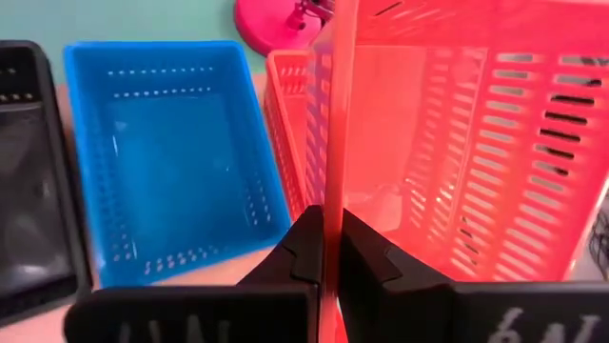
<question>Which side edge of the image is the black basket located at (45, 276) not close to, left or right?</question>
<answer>right</answer>
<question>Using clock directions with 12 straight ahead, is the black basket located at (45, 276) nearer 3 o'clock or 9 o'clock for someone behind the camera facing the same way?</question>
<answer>9 o'clock</answer>
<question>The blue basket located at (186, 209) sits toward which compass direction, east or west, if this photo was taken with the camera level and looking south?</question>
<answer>east</answer>
